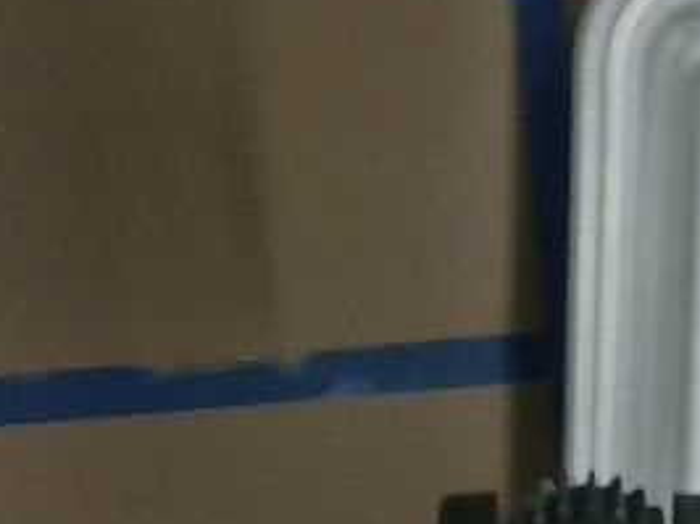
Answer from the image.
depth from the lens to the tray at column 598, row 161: 22.2 cm.
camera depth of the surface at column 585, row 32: 21.1 cm.
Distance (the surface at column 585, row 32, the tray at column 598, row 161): 2.5 cm.
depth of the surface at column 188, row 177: 23.3 cm.
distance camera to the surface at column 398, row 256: 23.5 cm.
